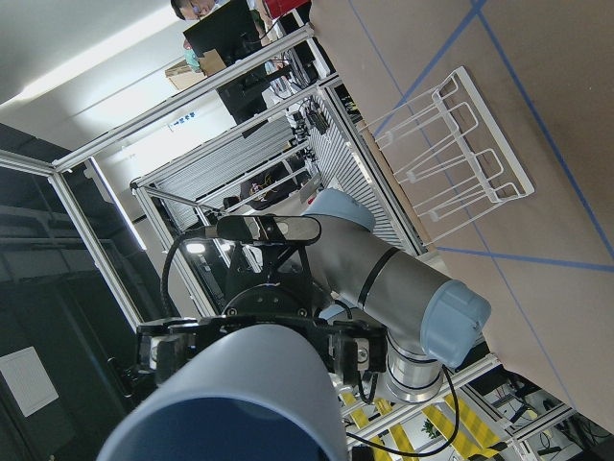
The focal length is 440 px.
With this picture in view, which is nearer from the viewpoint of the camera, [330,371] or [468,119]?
[330,371]

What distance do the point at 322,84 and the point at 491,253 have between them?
1257 mm

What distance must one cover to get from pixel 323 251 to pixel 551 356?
767 millimetres

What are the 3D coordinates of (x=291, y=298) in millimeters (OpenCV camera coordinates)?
(-13, 56, 360)

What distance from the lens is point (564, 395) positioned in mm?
1017

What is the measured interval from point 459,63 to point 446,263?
0.772 meters

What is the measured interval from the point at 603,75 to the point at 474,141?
1.090ft

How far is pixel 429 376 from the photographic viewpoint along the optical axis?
526 millimetres

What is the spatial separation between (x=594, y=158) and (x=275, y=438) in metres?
0.513

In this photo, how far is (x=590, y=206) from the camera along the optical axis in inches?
22.86

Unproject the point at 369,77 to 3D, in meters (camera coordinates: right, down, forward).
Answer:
(0.160, -0.386, 1.128)

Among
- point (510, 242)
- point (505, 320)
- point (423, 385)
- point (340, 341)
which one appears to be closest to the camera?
point (340, 341)

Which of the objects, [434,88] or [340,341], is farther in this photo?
[434,88]

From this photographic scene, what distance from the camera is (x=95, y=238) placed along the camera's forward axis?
1.364m

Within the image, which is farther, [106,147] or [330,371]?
[106,147]

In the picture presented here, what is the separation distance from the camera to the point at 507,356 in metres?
1.274

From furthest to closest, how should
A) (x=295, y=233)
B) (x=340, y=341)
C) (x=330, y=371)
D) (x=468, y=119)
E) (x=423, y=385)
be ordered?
(x=468, y=119), (x=423, y=385), (x=295, y=233), (x=330, y=371), (x=340, y=341)

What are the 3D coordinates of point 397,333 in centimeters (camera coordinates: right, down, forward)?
(9.4, 10.9, 45.9)

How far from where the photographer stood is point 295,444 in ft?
0.693

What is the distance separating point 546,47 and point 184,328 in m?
0.500

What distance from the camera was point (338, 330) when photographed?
0.268 m

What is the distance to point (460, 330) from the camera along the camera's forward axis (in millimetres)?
417

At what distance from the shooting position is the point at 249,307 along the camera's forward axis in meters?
0.350
